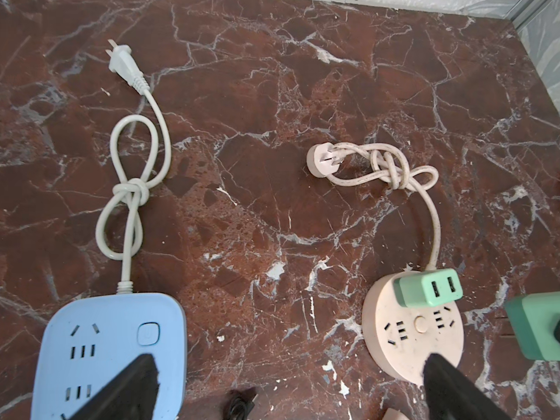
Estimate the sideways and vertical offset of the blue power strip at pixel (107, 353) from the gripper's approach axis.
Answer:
left 13.6 cm, down 9.8 cm
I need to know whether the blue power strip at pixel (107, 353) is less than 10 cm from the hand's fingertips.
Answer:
no
